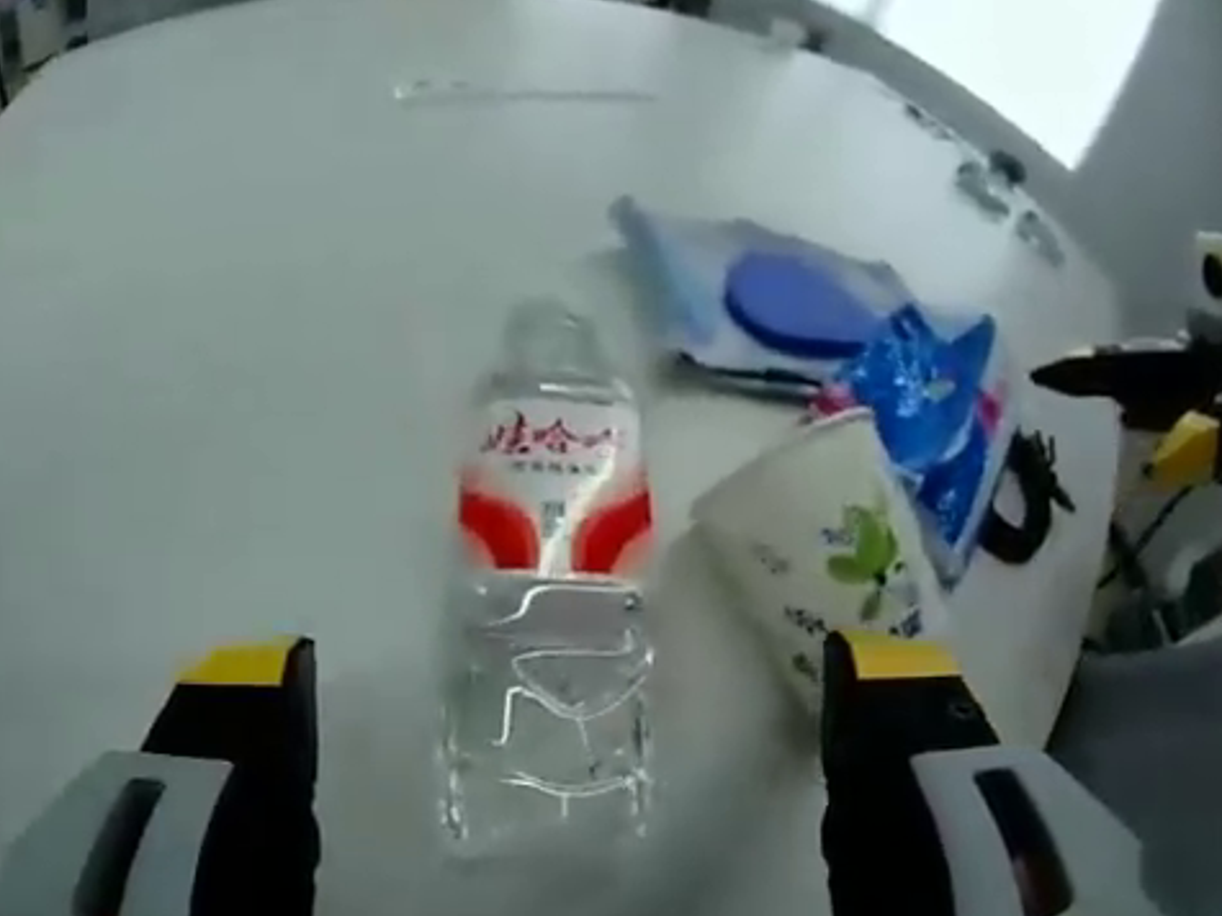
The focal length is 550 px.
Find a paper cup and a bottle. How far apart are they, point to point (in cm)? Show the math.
Paper cup: pixel (811, 533), depth ≈ 13.3 cm
Bottle: pixel (546, 636), depth ≈ 10.5 cm
Gap across the image ≈ 7.2 cm
Depth gap = 13.3 − 10.5 = 2.8 cm
Straight-line distance = √(gap across the image² + depth gap²) = √(7.2² + 2.8²) = 7.7 cm
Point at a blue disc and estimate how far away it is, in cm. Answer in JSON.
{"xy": [788, 302], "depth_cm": 26.8}
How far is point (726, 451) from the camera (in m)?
0.214
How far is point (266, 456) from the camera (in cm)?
17.1
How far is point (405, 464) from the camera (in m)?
0.182
